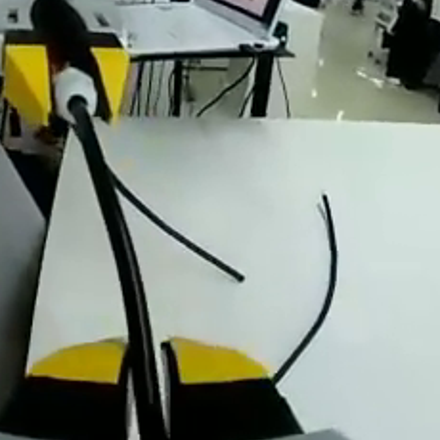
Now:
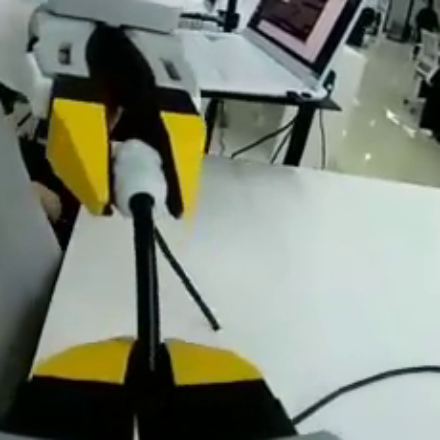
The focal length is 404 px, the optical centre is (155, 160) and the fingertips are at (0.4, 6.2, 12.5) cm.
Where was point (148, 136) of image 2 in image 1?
[81, 65]
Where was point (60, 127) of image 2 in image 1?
[11, 64]
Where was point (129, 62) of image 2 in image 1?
[64, 16]
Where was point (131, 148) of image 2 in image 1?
[66, 73]
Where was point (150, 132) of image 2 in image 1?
[83, 63]
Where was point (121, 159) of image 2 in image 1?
[59, 82]
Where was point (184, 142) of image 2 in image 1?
[111, 68]
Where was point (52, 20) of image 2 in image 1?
out of view
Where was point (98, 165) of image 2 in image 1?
[42, 88]
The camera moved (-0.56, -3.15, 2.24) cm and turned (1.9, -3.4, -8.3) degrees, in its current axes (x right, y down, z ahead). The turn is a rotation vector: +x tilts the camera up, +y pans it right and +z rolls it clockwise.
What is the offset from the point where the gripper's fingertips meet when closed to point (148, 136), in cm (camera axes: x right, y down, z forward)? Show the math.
In image 1: (81, 65)
Lens distortion: small
Without the rotation = (81, 65) rotated by (-1.9, 3.4, 8.3) degrees = (119, 72)
Disparity in y = 72 - 136 = -64 px
Pixels from centre = 72 - 160 = -88 px
Depth = (focal length * move down - pixels from centre * move ahead) / disparity = (404 * (-3.15) - (-88) * 2.24) / (-64) = (-1272.6 - (-197.12)) / (-64) = -1075.48 / (-64) = 16.8 cm
Right of the camera = (x - centre x) * depth / focal length = (148 - 155) * 16.8 / 404 = -0.3 cm
Down from the camera = (y - centre y) * depth / focal length = (136 - 160) * 16.8 / 404 = -1.0 cm
From the fingertips = (right, down, depth) - fingertips = (-0.3, -1.0, 16.8) - (0.4, 6.2, 12.5) = (-0.7, -7.2, 4.3) cm
Between the fingers? no
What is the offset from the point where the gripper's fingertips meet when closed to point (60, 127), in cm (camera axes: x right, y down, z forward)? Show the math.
In image 1: (11, 64)
Lens distortion: too large to triangulate
Depth: about 15.0 cm
Right of the camera = (x - centre x) * depth / focal length = (60 - 155) * 15.0 / 404 = -3.5 cm
Down from the camera = (y - centre y) * depth / focal length = (127 - 160) * 15.0 / 404 = -1.2 cm
From the fingertips = (right, down, depth) - fingertips = (-3.5, -1.2, 15.0) - (0.4, 6.2, 12.5) = (-3.9, -7.4, 2.5) cm
Between the fingers? no
